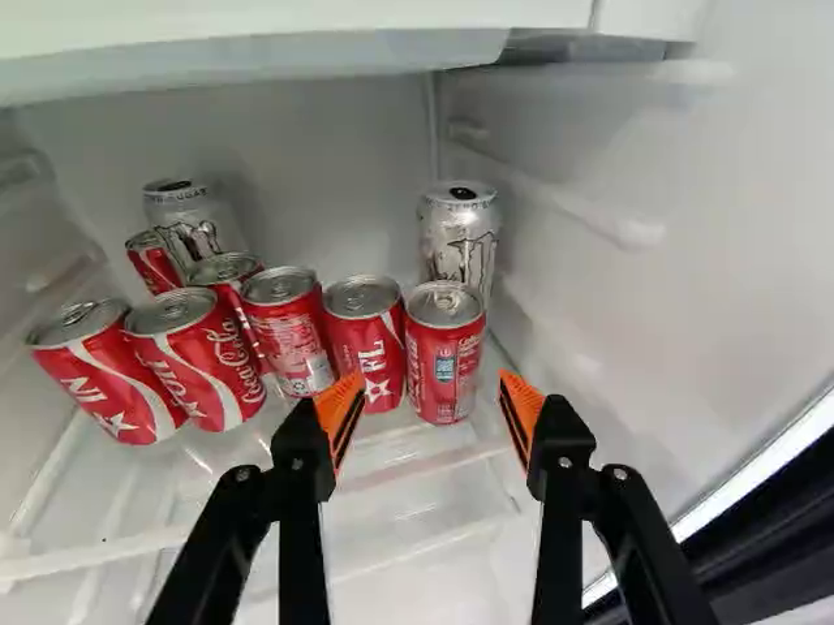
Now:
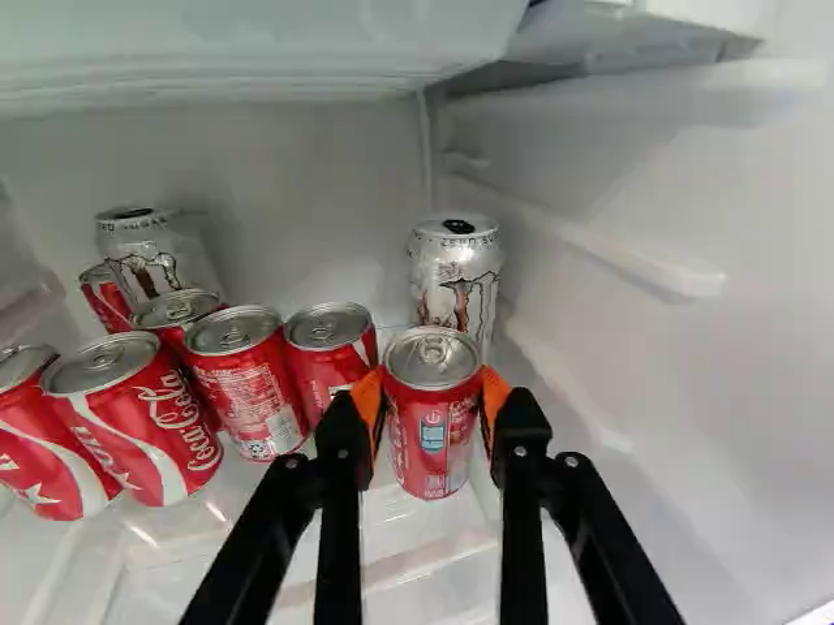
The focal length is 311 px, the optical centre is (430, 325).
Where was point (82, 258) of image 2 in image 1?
[122, 228]
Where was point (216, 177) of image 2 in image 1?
[239, 150]
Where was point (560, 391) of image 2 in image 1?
[548, 332]
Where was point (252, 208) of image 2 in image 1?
[272, 179]
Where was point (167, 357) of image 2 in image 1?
[223, 307]
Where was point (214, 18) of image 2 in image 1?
[302, 49]
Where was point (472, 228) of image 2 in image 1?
[474, 195]
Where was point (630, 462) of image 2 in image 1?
[598, 382]
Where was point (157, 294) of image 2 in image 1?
[200, 258]
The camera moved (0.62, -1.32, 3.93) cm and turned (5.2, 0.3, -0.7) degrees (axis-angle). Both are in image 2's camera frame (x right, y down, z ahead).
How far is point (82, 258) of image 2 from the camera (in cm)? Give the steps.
Match in image 1: (122, 228)
Lens distortion: too large to triangulate
Depth ≈ 27.8 cm
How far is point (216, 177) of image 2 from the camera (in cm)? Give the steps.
Match in image 1: (239, 150)
Lens distortion: small
Without the rotation = (239, 150) rotated by (-5.2, -0.3, 0.7) degrees = (247, 183)
Disparity in x = 247 - 216 = 31 px
Pixels from centre = 247 - 430 = -183 px
Depth = (focal length · move right - pixels from centre · move ahead) / disparity = (311 · 0.62 - (-183) · 3.93) / 31 = (192.82 - (-719.19)) / 31 = 912.01 / 31 = 29.4 cm
